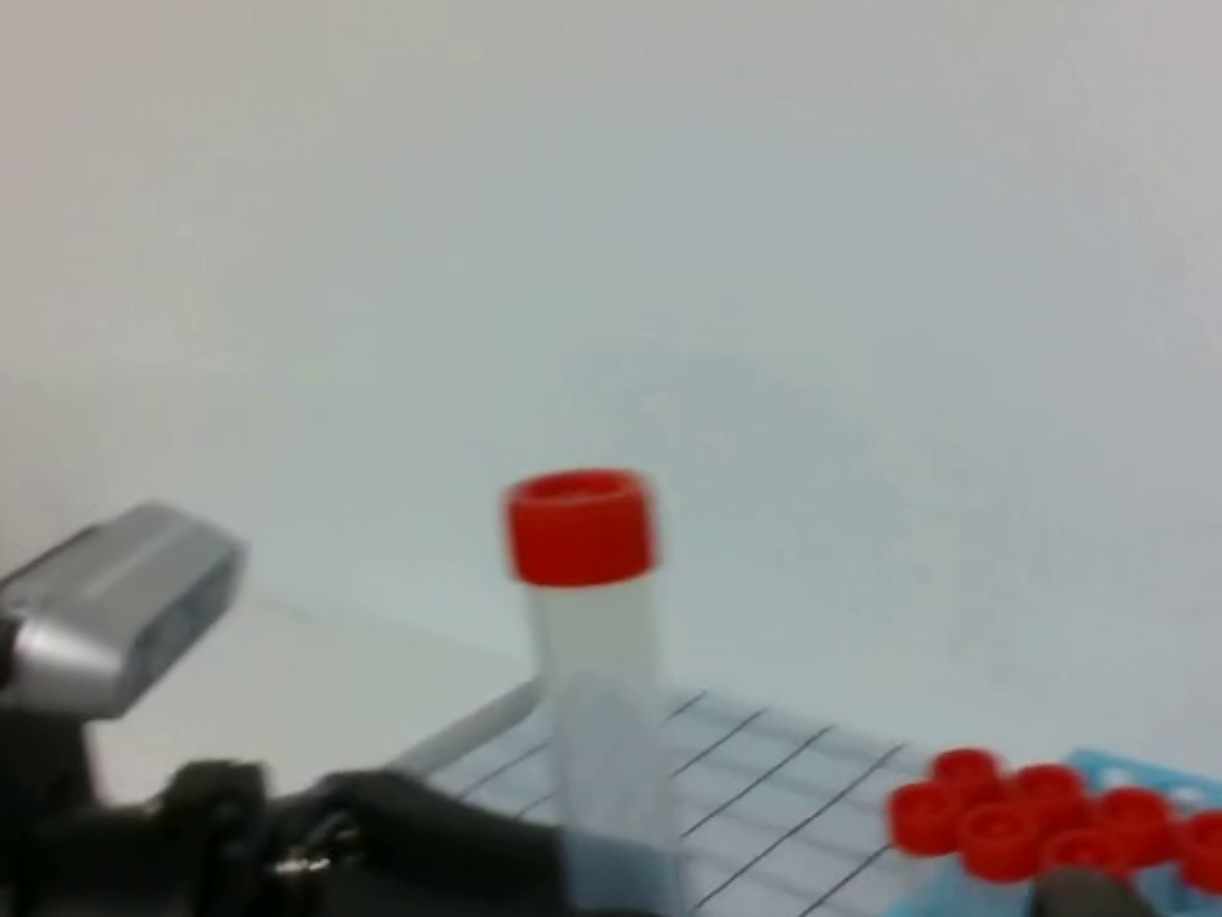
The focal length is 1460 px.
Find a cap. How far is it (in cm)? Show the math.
Pixel: (997, 835)
Opposite edges: (961, 843), (1038, 843)
Span in the image = 1038 - 961 = 77 px
Actual span ≈ 2.6 cm
Depth = focal length * actual span / span in the image = 1460 * 2.6 / 77 = 49.3 cm
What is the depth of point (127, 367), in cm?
117.7
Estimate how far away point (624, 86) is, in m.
0.739
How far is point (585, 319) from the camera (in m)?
0.819
